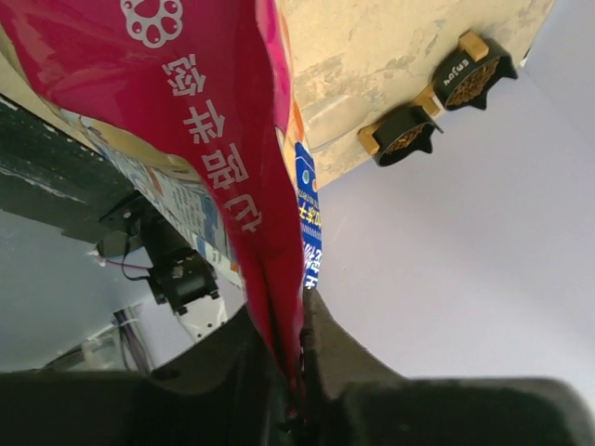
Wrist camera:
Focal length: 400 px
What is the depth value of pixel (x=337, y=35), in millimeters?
Close to 462 mm.
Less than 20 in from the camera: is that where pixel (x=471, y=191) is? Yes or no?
No
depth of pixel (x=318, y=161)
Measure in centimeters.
About 73.7 cm from the camera.
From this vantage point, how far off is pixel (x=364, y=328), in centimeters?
Estimated at 80.5 cm.
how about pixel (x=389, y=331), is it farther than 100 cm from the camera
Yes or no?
No
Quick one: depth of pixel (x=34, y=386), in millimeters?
Depth: 35 mm.
